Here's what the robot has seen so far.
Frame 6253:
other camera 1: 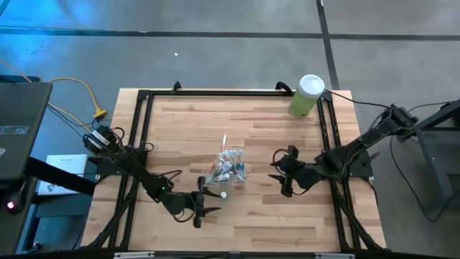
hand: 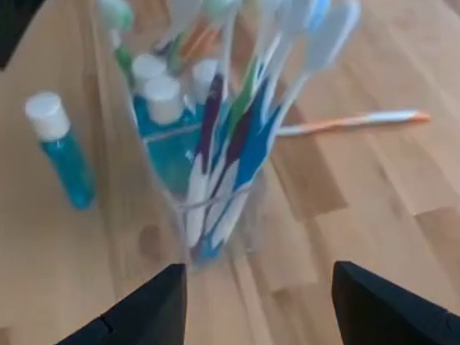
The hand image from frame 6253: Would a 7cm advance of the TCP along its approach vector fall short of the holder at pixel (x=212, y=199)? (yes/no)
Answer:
yes
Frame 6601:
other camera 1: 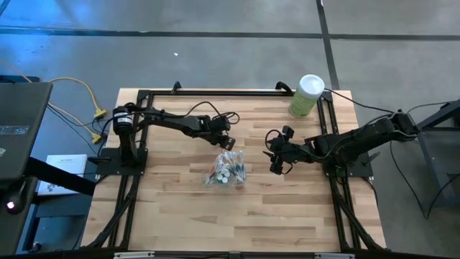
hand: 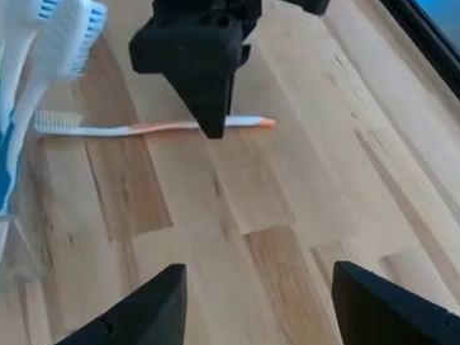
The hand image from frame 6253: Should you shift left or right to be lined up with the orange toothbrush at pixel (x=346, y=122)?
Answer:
right
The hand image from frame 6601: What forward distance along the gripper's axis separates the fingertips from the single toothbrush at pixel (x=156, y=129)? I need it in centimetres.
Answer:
22.0
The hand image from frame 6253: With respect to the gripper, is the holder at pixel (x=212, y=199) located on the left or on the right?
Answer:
left
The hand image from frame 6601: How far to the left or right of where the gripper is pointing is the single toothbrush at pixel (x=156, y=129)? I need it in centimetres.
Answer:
6.6 to the left
